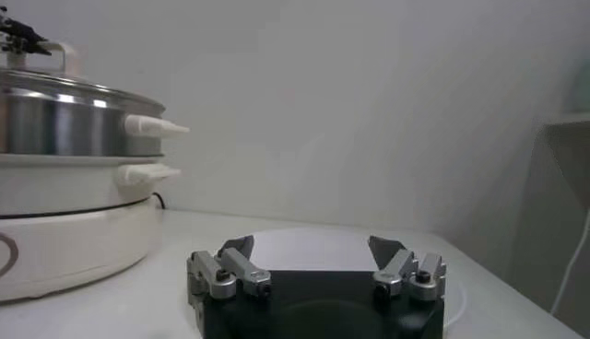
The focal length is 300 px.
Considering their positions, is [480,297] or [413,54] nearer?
[480,297]

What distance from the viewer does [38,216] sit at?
0.297 metres

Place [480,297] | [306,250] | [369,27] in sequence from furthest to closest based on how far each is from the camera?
[369,27] > [306,250] > [480,297]

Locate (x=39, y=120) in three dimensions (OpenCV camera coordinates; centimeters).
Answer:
(-24.9, -4.9, 28.7)

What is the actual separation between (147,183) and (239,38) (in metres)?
0.437

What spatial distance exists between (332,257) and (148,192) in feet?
0.959

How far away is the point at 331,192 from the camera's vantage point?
27.95 inches

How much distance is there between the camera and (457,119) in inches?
26.65

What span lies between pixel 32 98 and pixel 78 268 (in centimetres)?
17.9

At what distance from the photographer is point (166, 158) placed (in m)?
0.723

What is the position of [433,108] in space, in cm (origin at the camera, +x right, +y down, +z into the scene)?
(30.5, -14.1, 67.7)

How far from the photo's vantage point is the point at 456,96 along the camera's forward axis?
67.2 cm

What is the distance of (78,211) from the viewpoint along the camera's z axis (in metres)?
0.322

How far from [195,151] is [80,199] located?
0.407 meters

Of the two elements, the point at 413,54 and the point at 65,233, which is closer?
the point at 65,233

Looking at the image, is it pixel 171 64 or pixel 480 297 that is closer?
pixel 480 297

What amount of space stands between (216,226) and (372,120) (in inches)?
16.36

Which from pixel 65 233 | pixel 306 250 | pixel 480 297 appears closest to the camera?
pixel 65 233

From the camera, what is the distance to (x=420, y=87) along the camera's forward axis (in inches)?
26.54

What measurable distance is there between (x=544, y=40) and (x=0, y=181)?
0.937 metres

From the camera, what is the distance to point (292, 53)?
2.236 ft

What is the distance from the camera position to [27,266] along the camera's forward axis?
0.292 meters

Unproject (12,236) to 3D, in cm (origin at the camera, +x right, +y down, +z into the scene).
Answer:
(-26.9, 6.2, 28.2)
